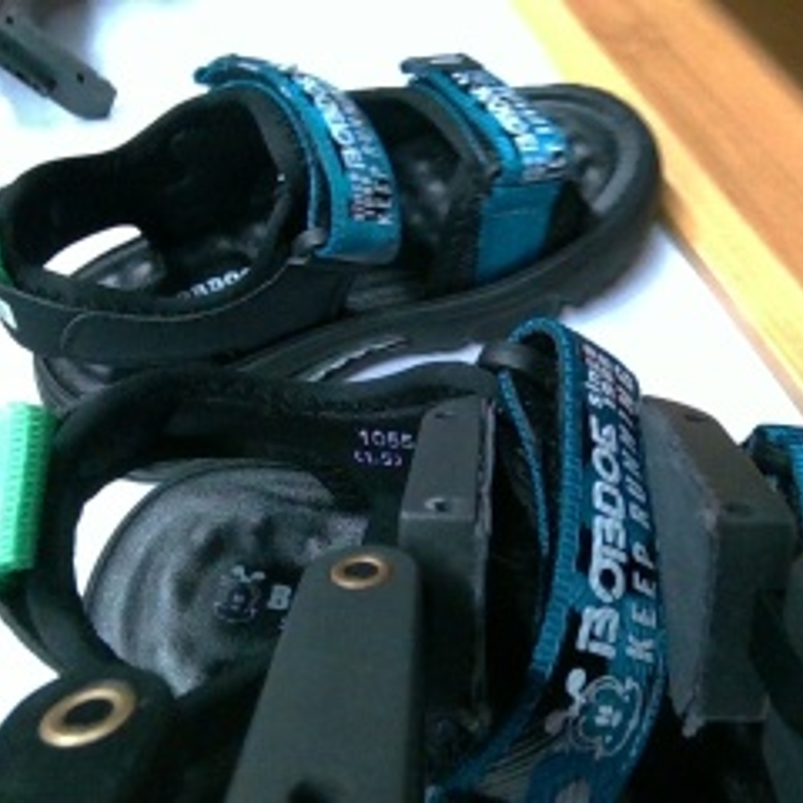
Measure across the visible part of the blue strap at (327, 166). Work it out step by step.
Physical size ≈ 5.5 cm
Opposite edges: (253, 57), (389, 256)
Apparent size = √((389 − 253)² + (256 − 57)²) = 241 px
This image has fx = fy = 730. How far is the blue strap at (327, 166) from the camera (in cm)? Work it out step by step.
Distance from the camera = focal length × physical size / apparent size = 730 × 5.5 / 241 = 16.7 cm
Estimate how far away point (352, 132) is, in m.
0.159
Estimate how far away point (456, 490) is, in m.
0.076
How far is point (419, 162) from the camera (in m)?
0.201
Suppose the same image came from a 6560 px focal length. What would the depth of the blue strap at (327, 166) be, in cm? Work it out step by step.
Distance from the camera = focal length × physical size / apparent size = 6560 × 5.5 / 241 = 149.7 cm
